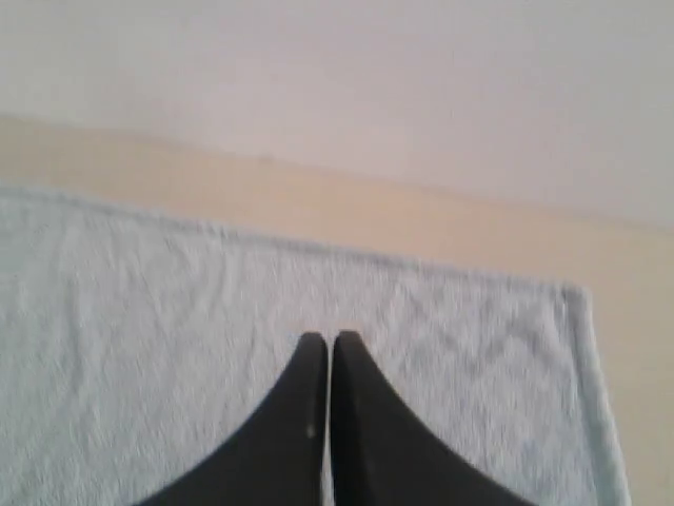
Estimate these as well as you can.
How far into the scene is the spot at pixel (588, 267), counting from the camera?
Approx. 54.7 cm
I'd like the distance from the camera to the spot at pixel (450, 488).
Approx. 6.1 cm
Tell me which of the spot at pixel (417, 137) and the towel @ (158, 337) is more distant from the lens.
The spot at pixel (417, 137)
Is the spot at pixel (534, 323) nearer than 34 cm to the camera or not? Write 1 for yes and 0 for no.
0
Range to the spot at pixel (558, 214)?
Approx. 60.5 cm
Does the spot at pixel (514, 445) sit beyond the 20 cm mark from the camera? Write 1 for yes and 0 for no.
1
